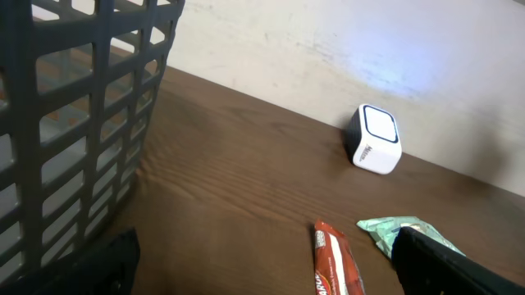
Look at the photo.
<question>Could you tell me how far to the left or right the pale green packet is from the fingers? Report lengths in inches. Roughly is fine. Number only. Positive means right.</question>
<answer>6</answer>
<question>how far ahead along the gripper direction is the pale green packet
Report lengths in inches. Roughly is fine. Number only.</question>
<answer>8</answer>
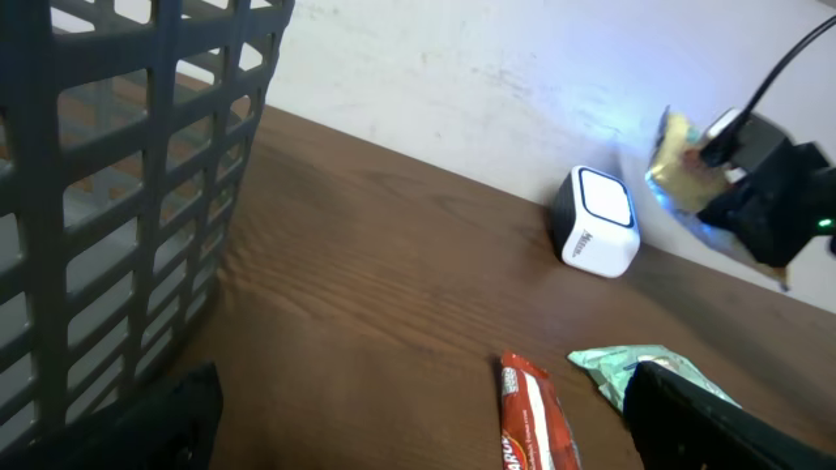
<question>Could you tell me how far to the left or right the pale green packet is from the fingers? Report lengths in inches. Roughly is fine. Number only. Count right as positive.</question>
<answer>6</answer>
<question>how far ahead along the gripper direction is the pale green packet
Report lengths in inches. Roughly is fine. Number only.</question>
<answer>8</answer>
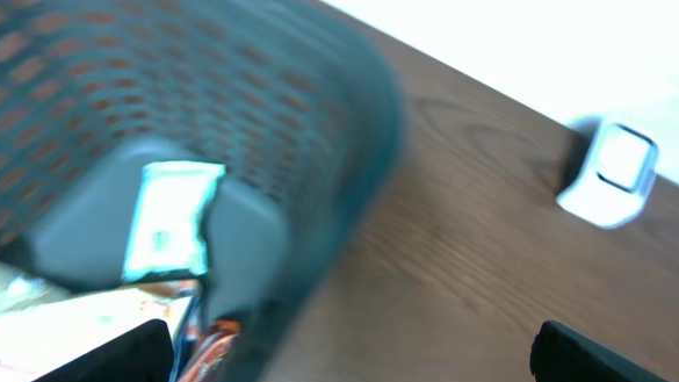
<question>Could you tell me how far to the left or right the pale green packet is from the fingers? Report lengths in inches. Roughly is fine. Number only. Positive means right.</question>
<answer>-7</answer>
<question>how far ahead along the gripper direction is the pale green packet
Report lengths in inches. Roughly is fine. Number only.</question>
<answer>10</answer>
